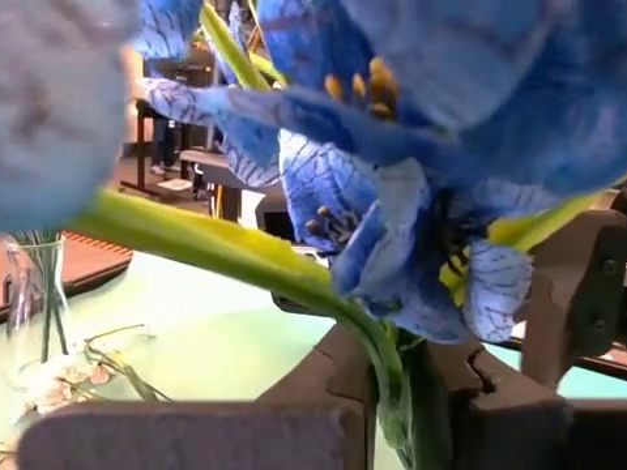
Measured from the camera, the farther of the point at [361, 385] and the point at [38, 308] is the point at [38, 308].
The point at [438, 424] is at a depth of 2.5 inches.
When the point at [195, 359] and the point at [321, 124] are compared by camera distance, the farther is the point at [195, 359].
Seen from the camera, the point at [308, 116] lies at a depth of 2.5 inches.
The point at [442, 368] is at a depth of 2.6 inches.
